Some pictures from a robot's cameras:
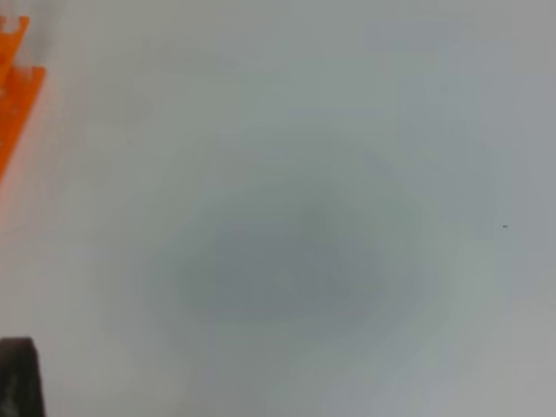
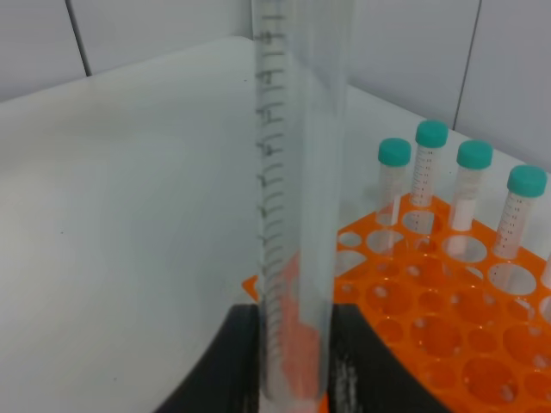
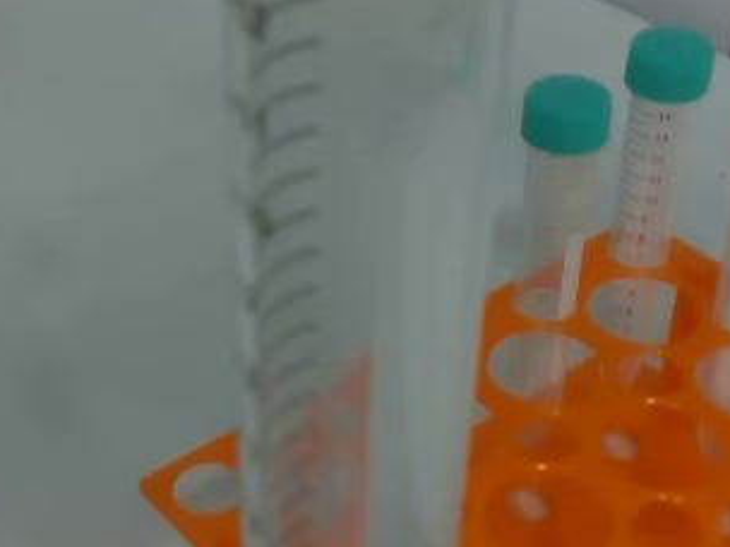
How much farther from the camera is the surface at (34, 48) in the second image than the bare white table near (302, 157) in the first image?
6.1 inches

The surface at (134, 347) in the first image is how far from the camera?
about 15.5 inches

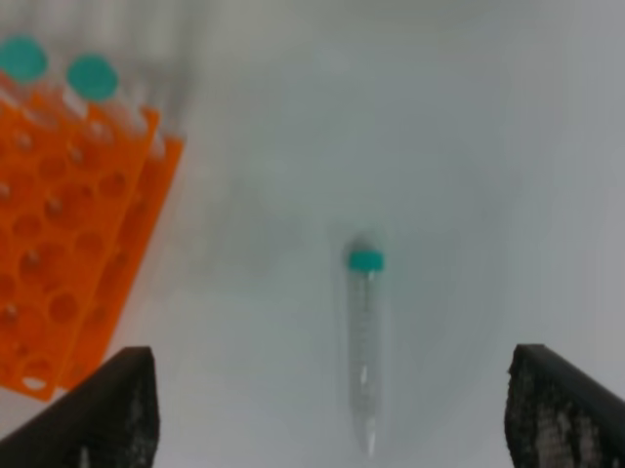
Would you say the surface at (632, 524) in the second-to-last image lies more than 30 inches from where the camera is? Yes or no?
no

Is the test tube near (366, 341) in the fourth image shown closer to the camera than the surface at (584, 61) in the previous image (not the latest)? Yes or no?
yes

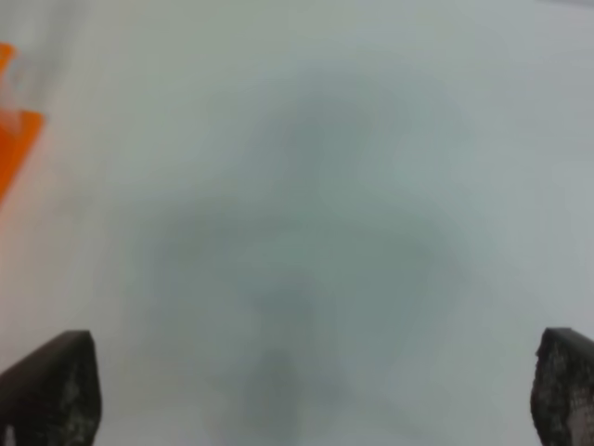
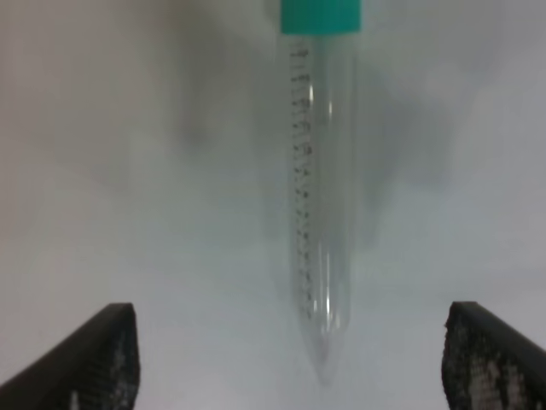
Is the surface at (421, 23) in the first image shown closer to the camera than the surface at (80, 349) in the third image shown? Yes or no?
no

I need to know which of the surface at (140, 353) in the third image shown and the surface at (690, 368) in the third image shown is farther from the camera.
the surface at (140, 353) in the third image shown

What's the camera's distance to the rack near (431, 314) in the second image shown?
about 11.8 inches

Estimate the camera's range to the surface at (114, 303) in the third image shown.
about 18.0 inches

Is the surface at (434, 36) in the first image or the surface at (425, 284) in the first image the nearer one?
the surface at (425, 284) in the first image

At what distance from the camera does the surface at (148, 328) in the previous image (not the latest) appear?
about 9.7 inches

